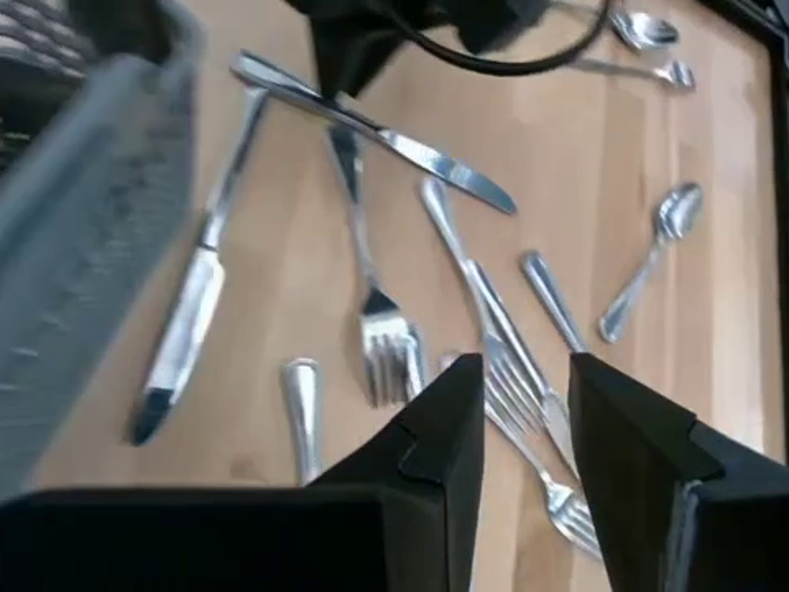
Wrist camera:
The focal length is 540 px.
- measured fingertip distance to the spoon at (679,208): 0.420 m.
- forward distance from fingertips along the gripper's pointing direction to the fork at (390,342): 0.202 m.
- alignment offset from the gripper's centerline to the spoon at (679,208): Right by 0.172 m / down by 0.043 m.
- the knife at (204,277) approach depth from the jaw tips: 0.189 m.
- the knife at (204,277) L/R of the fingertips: Left.
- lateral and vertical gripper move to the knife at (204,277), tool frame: Left by 0.164 m / down by 0.043 m.
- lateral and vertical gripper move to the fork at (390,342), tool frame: Left by 0.063 m / down by 0.090 m.
